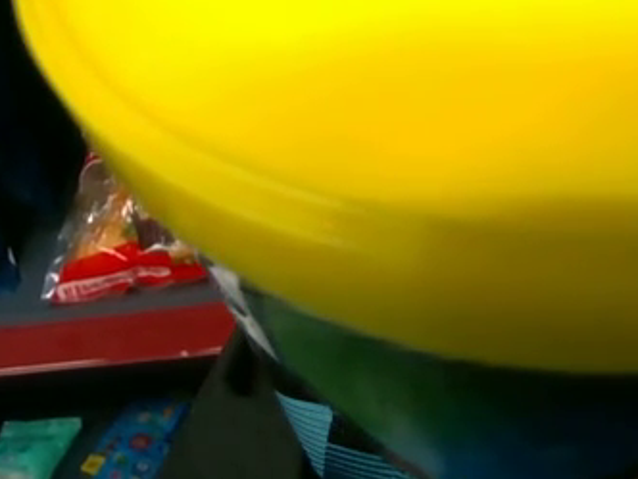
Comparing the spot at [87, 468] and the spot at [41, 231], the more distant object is the spot at [87, 468].
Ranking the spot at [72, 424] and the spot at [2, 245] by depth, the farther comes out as the spot at [72, 424].
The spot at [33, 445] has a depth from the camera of 105.9 centimetres.
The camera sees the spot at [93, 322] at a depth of 54.4 centimetres.
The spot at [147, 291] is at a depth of 54.2 centimetres.
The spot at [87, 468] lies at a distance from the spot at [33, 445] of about 15.3 centimetres.
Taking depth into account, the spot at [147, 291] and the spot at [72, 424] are 62.2 centimetres apart.
